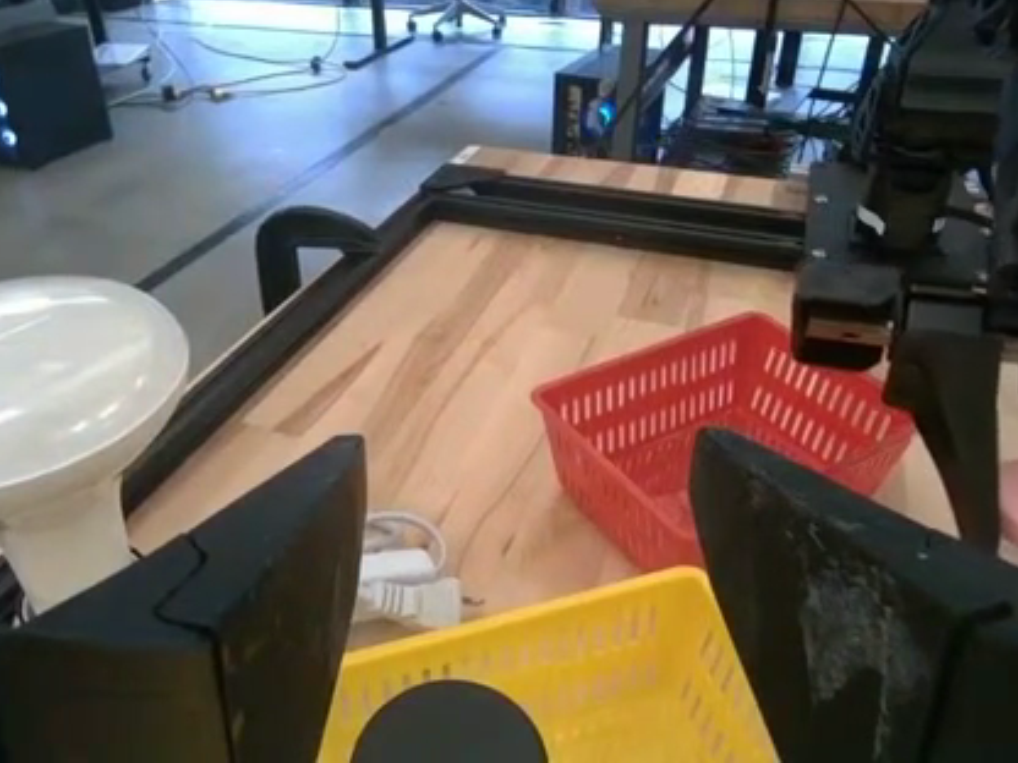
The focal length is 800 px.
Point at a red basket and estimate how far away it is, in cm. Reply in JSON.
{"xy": [718, 380], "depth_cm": 43.6}
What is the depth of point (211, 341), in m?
2.132
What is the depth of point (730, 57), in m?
3.081
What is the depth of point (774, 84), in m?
2.886
